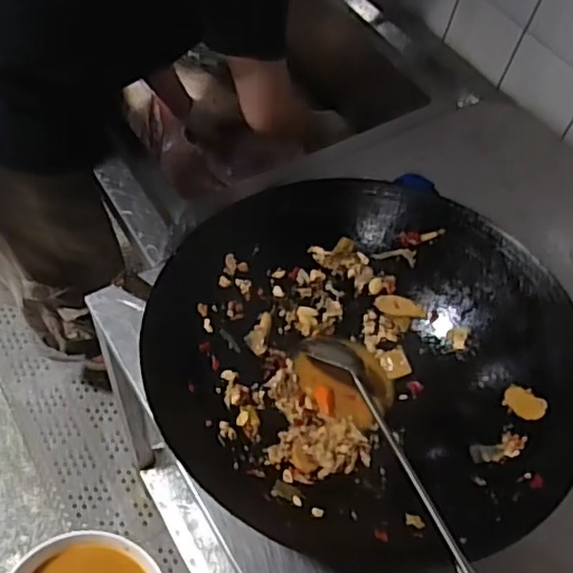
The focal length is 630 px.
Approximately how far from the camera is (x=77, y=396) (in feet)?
4.348

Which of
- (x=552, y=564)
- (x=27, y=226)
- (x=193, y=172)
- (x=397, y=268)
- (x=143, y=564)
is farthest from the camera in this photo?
(x=193, y=172)

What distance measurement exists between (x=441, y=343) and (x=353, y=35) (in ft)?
1.992

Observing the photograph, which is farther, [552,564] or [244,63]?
[244,63]

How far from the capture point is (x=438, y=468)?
65.2 cm

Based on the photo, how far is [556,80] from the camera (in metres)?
0.925

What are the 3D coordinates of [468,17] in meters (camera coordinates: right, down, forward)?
(0.257, -0.384, 0.983)

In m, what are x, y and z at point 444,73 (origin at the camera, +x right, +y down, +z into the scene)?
(0.233, -0.317, 1.014)

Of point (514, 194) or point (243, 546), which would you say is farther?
point (514, 194)

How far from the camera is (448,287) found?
29.47 inches

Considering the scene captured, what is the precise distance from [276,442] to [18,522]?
0.794m

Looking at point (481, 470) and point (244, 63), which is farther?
point (244, 63)

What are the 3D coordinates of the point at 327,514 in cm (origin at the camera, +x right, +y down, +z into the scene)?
(3.8, 21.4, 58.7)

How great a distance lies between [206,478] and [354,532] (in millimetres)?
147

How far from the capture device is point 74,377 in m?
1.341

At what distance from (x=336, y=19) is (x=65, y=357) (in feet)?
2.515

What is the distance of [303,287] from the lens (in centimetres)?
75.4

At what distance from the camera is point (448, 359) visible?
73.0 centimetres

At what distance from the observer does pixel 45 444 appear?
4.148ft

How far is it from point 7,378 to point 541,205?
1.070 m

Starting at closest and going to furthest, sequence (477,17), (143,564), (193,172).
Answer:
(143,564) → (477,17) → (193,172)

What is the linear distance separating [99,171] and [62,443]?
27.33 inches

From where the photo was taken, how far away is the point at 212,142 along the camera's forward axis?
1137mm
